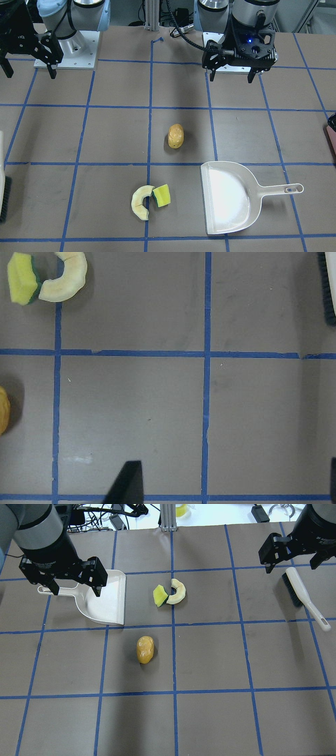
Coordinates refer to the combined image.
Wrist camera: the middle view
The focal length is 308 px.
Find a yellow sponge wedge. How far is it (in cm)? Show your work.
Pixel: (22, 279)
Endpoints: (20, 253), (27, 303)
Span in the image = √((27 - 20)² + (303 - 253)²) = 50 px
Physical span ≈ 7.9 cm
Distance = focal length · physical span / span in the image = 308 · 7.9 / 50 = 48.7 cm
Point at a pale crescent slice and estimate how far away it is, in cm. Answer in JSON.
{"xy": [76, 269], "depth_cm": 48.1}
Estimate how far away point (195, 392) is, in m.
0.510
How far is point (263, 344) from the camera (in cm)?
51.3
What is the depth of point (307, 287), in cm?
51.5
